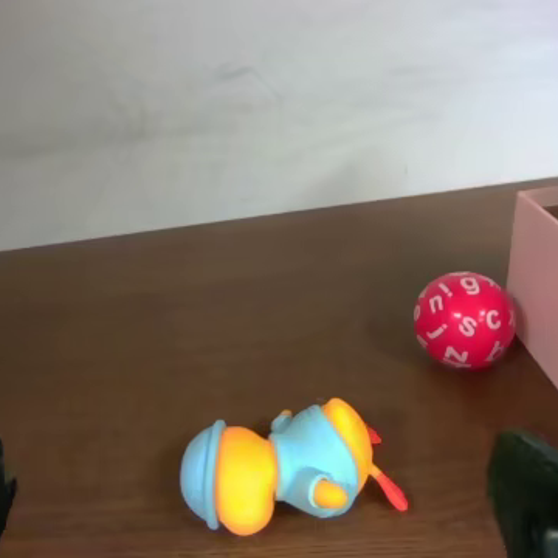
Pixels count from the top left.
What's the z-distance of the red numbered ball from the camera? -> 319 mm
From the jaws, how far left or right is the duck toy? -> 26 mm right
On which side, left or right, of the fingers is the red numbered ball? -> right
